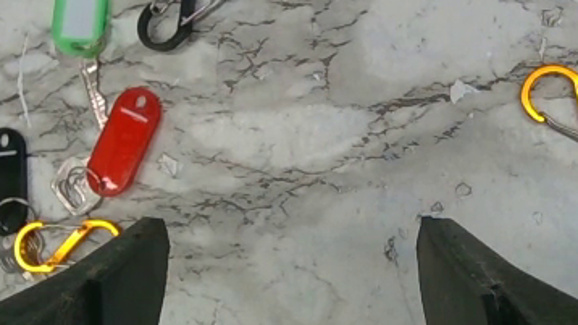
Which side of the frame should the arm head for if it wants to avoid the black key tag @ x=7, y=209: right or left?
right
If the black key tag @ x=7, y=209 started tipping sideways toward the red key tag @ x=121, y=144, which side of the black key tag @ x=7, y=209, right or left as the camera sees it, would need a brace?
right
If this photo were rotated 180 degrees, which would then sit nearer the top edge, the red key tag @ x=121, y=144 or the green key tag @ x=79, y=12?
the red key tag
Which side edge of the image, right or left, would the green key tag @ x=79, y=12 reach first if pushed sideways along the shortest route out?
left
